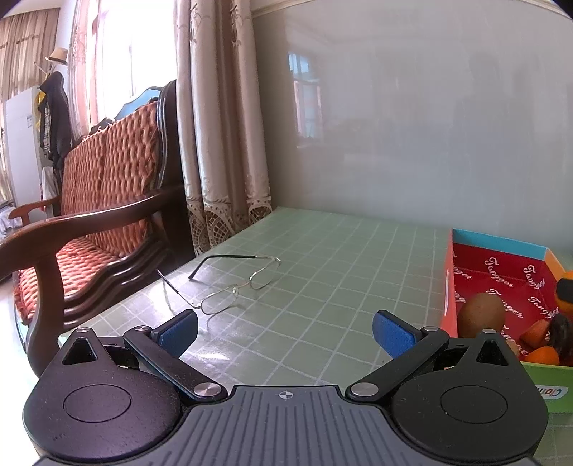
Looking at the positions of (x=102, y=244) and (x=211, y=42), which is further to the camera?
(x=102, y=244)

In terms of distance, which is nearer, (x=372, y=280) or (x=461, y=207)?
(x=372, y=280)

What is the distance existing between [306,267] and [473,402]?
1.050 ft

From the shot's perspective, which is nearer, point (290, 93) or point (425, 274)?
point (425, 274)

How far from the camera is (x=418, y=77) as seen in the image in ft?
1.308

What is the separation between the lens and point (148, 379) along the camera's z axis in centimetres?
6.0

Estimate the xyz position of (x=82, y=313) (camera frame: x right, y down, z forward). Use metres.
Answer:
(-0.480, 0.154, 0.487)

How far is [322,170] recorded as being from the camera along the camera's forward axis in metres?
0.589

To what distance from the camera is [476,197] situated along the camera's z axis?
16.81 inches

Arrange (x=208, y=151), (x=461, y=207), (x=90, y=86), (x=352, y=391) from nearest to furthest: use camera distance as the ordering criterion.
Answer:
1. (x=352, y=391)
2. (x=461, y=207)
3. (x=208, y=151)
4. (x=90, y=86)

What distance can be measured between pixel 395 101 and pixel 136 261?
72.8 centimetres

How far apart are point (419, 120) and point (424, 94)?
5.8 cm

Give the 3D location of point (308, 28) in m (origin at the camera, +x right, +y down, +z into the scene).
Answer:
(0.051, -0.500, 0.460)

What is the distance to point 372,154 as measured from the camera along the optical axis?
51.6 cm

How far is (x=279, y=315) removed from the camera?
0.275 metres

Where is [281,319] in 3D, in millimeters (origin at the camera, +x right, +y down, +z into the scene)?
(-4, 73, 269)

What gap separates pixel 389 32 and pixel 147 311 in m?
0.643

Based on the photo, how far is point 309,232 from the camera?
18.77 inches

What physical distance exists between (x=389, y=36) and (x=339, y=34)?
0.110 meters

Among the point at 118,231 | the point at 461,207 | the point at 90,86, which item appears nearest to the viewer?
the point at 461,207

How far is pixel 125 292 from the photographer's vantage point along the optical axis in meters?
0.591

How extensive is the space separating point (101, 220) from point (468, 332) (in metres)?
0.647

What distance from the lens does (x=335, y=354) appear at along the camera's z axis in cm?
22.1
